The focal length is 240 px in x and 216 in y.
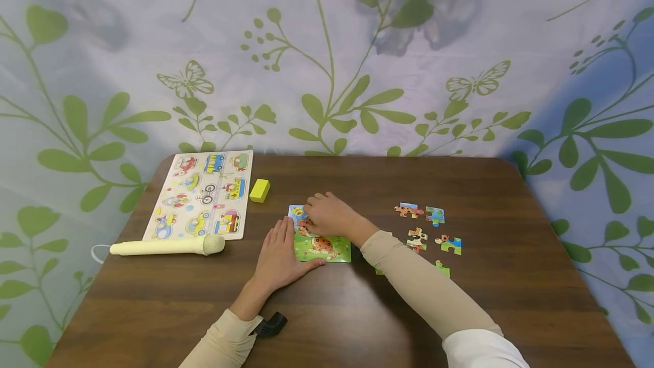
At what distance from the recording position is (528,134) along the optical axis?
625mm

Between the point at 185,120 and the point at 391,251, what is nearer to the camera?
the point at 391,251

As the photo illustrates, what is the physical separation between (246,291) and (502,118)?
27.66 inches

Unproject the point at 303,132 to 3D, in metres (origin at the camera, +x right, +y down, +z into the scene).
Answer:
(-0.051, -0.153, 0.630)

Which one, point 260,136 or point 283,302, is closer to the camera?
point 283,302

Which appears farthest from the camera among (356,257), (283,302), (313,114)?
(313,114)

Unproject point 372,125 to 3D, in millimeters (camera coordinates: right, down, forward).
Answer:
(127, -168, 610)

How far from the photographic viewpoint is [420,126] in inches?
23.69

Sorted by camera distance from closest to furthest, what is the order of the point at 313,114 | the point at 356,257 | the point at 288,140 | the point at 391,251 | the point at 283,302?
the point at 391,251
the point at 283,302
the point at 356,257
the point at 313,114
the point at 288,140

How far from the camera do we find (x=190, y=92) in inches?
21.07

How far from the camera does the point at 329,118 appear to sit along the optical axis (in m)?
0.578

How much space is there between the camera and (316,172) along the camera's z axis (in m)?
0.679

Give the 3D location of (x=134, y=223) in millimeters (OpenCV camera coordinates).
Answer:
(-452, 102, 573)

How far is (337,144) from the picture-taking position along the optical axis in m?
0.655

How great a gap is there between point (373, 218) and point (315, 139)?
0.899 feet

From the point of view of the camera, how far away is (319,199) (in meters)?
0.521

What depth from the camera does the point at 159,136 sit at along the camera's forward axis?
0.640 metres

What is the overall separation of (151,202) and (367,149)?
0.591 meters

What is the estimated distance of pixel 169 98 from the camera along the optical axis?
566 millimetres

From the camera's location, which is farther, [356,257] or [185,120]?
[185,120]

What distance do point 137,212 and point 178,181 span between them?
122 millimetres

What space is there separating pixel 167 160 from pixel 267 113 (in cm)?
34.5

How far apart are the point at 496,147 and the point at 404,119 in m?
0.301
